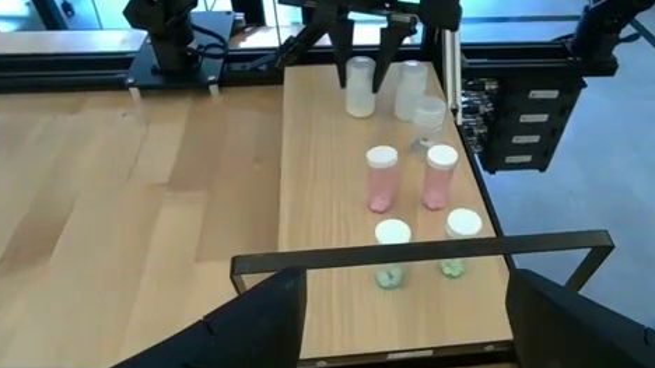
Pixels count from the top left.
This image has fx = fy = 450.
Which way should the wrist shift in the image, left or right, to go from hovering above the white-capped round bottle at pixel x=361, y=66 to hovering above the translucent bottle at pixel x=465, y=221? Right
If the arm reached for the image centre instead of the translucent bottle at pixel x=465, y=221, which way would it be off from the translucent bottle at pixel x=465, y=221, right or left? Left
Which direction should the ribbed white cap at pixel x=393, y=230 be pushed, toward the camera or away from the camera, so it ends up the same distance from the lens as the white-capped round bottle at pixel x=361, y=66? Away from the camera
